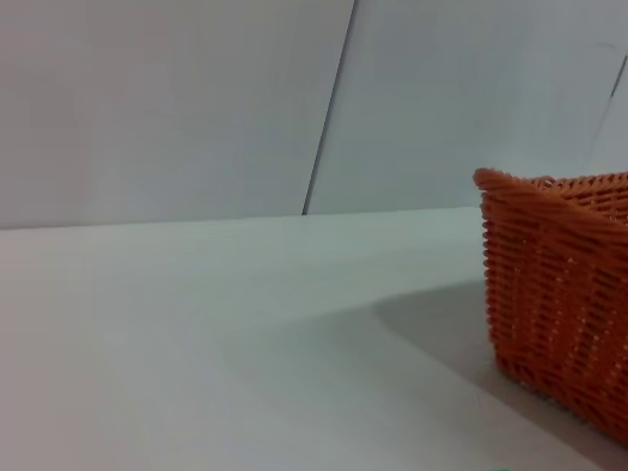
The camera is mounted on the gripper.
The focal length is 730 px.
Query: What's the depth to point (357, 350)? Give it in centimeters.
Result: 37.1
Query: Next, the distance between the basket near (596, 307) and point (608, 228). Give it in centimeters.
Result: 3.8
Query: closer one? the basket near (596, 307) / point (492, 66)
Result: basket near (596, 307)
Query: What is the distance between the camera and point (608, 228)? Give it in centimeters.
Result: 30.3
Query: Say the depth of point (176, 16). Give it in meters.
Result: 0.404
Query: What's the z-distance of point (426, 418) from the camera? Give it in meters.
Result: 0.328
